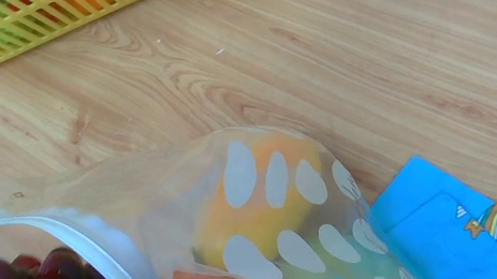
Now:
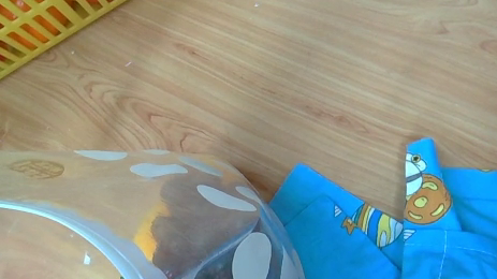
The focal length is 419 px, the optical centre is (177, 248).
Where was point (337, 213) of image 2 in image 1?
[460, 213]
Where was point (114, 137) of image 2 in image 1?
[201, 130]
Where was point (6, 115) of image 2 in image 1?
[86, 107]
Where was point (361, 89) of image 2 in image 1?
[496, 75]
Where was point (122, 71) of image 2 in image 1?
[213, 59]
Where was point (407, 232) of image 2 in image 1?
out of view
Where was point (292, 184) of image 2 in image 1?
[407, 182]
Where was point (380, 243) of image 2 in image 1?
out of view
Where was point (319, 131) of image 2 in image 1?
[441, 124]
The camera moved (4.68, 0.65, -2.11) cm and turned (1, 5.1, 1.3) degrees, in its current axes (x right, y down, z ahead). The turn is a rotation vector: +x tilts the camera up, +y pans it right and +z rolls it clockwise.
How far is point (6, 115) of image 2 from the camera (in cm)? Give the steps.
Same point in image 1: (86, 107)
Lens distortion: small
Corrected for the turn = (86, 107) rotated by (-1, -5.1, -1.3) degrees = (44, 114)
Parallax in x = 44 − 6 = 38 px
Pixels from centre = 44 − 177 = -133 px
Depth = (focal length × move right − pixels from centre × move ahead) / parallax = (419 × 4.68 − (-133) × (-2.11)) / 38 = (1960.92 − 280.63) / 38 = 1680.29 / 38 = 44.2 cm
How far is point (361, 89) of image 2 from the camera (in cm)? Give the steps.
Same point in image 1: (496, 75)
Lens distortion: small
Corrected for the turn = (496, 75) rotated by (-1, -5.1, -1.3) degrees = (435, 87)
Parallax in x = 435 − 361 = 74 px
Pixels from centre = 435 − 177 = 258 px
Depth = (focal length × move right − pixels from centre × move ahead) / parallax = (419 × 4.68 − 258 × (-2.11)) / 74 = (1960.92 − (-544.38)) / 74 = 2505.3 / 74 = 33.9 cm
